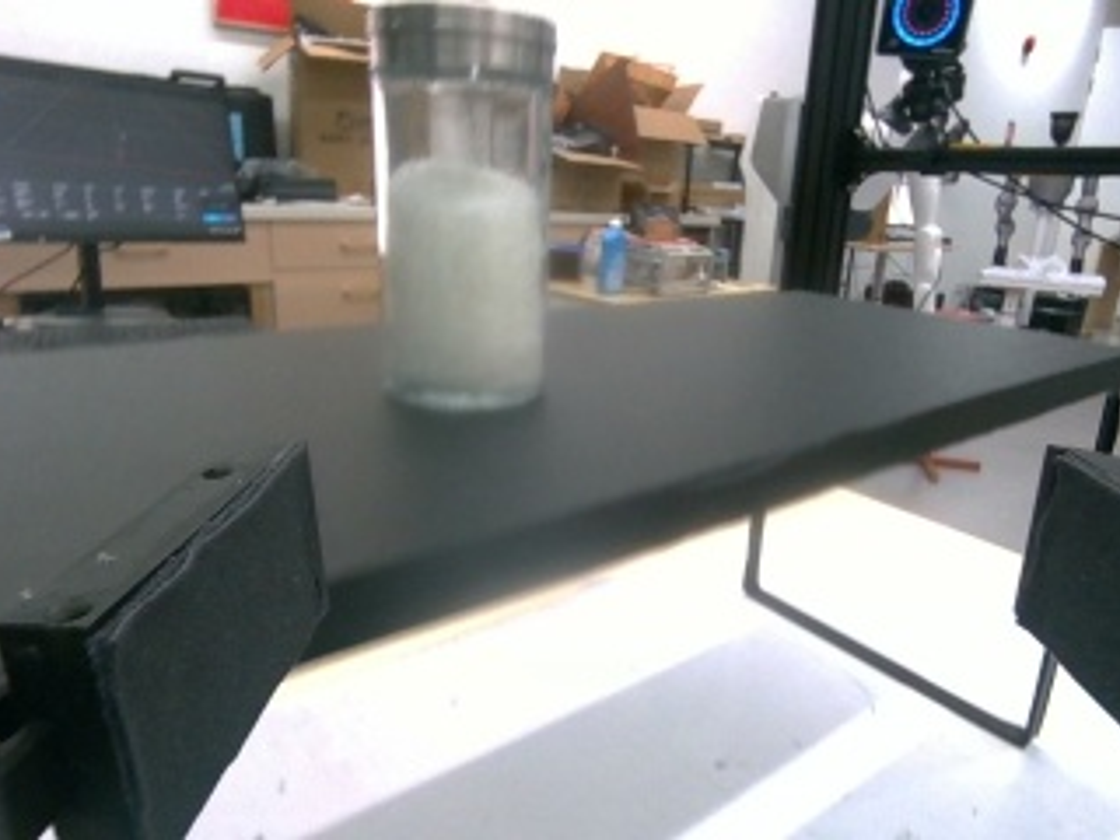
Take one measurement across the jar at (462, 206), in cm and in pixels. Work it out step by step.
Real size ≈ 4.5 cm
Endpoints: (379, 206), (547, 206)
Size in pixels = 547 - 379 = 168 px
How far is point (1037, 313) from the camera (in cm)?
431.6
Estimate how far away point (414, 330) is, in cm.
20.1
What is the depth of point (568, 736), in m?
0.388
